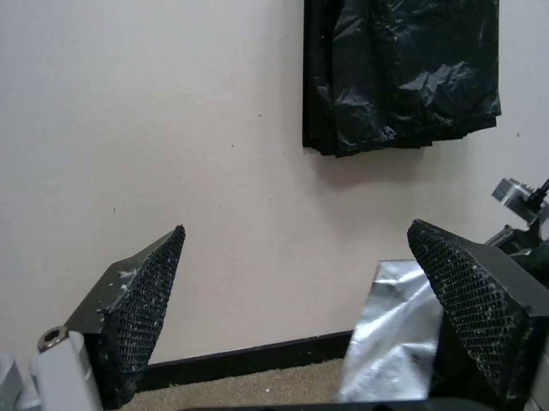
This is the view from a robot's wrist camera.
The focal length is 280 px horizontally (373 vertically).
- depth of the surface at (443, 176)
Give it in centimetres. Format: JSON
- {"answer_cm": 64.1}
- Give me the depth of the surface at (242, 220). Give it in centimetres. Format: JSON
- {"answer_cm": 61.7}
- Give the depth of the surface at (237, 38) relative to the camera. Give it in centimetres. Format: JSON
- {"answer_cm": 54.1}
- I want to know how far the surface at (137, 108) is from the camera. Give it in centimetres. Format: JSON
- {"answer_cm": 55.0}
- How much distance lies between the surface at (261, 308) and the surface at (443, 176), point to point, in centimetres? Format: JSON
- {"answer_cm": 48.5}
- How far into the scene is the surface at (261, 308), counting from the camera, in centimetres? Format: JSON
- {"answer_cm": 66.5}
